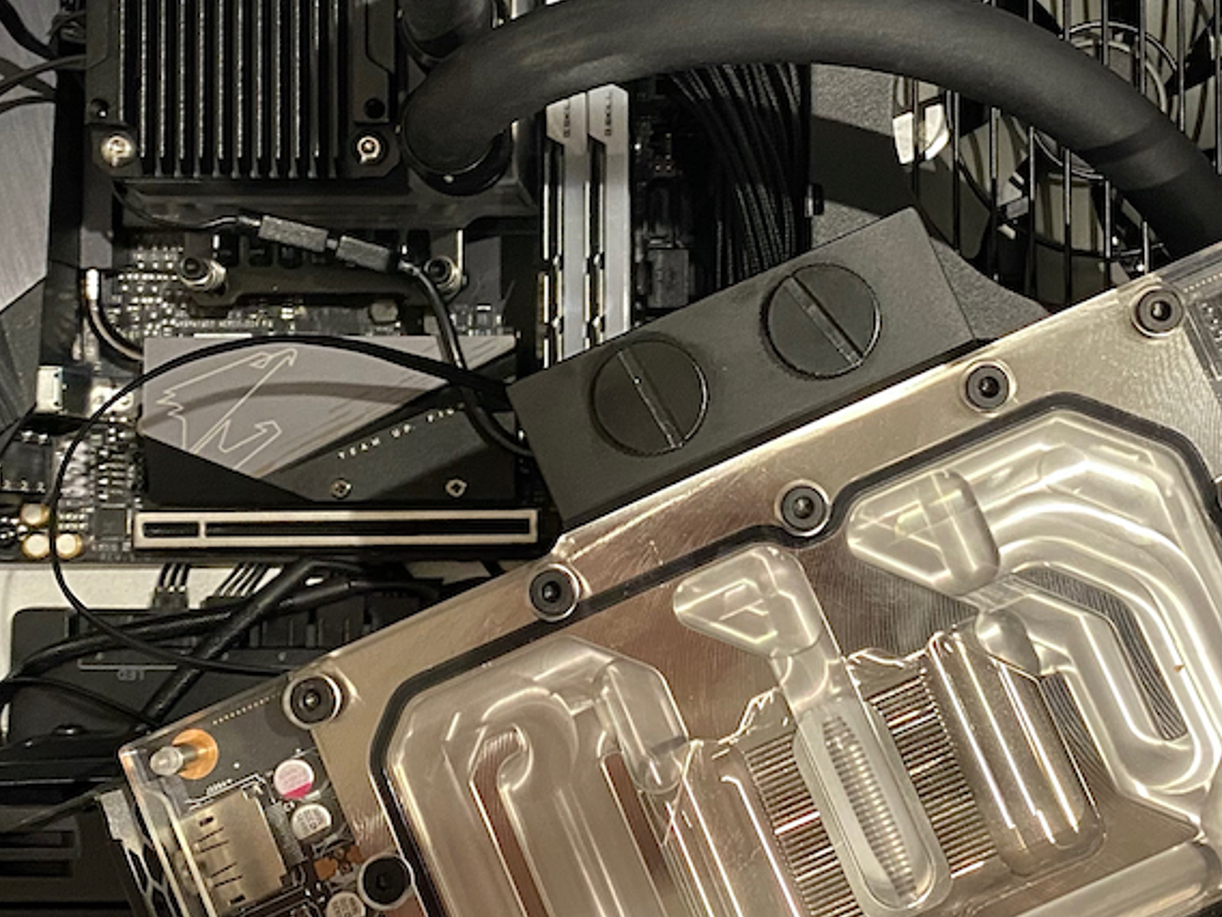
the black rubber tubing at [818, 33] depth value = 0.346 m
